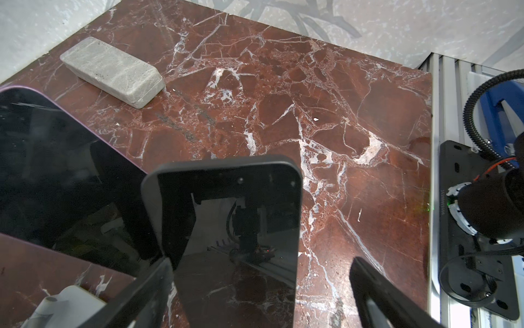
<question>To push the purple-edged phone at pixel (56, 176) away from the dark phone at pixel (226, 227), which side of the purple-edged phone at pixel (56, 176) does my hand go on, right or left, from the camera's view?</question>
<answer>Right</answer>
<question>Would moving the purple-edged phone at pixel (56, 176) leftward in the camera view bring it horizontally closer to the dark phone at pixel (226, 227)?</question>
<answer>No</answer>
